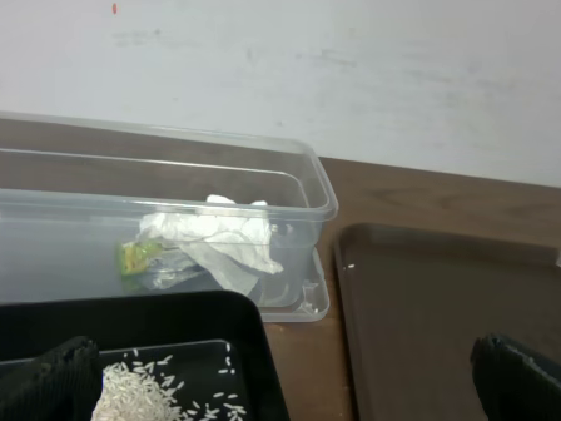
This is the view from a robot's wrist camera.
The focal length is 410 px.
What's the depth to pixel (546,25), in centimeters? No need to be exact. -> About 53 cm.
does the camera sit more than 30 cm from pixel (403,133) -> yes
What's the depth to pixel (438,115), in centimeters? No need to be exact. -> It's roughly 59 cm from the lens.
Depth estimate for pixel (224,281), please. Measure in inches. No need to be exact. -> The camera is 12 in from pixel (224,281).
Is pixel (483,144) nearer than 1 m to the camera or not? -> yes
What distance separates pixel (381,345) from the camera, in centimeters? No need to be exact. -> It's about 31 cm away.
